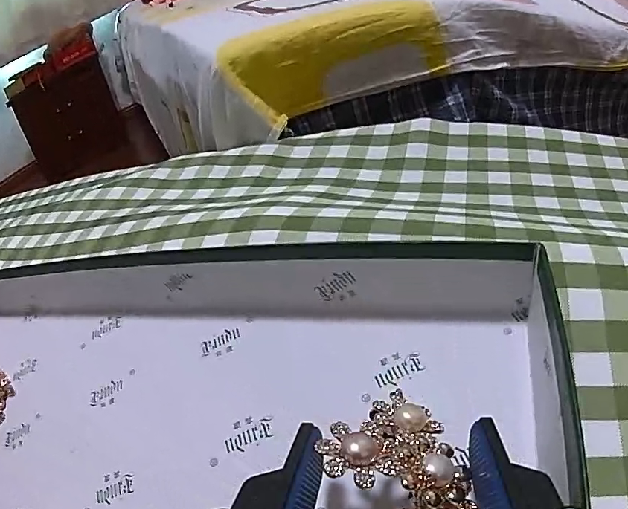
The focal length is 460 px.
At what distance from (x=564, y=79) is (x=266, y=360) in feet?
1.739

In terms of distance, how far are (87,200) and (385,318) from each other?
0.284m

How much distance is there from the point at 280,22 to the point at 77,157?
1.835 m

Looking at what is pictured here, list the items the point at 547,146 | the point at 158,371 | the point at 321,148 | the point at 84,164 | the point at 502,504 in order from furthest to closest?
the point at 84,164, the point at 321,148, the point at 547,146, the point at 158,371, the point at 502,504

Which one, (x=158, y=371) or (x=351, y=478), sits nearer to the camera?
(x=351, y=478)

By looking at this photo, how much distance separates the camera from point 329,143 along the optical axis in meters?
0.340

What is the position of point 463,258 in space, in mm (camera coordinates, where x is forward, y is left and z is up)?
(153, -52, -1)

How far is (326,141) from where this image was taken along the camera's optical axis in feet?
1.122

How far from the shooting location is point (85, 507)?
0.140m

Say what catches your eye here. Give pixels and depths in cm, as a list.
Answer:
- pearl brooches [399,460]: 11.3 cm

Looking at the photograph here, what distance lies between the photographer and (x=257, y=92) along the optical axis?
369 millimetres

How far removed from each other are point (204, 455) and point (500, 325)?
120mm

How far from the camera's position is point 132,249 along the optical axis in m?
0.255

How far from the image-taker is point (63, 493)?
0.146 m

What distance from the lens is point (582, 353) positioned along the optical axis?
14.3cm

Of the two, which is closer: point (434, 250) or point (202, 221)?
point (434, 250)

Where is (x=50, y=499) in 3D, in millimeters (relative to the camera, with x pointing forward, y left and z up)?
(145, 114, -93)

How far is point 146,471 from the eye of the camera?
14.7cm
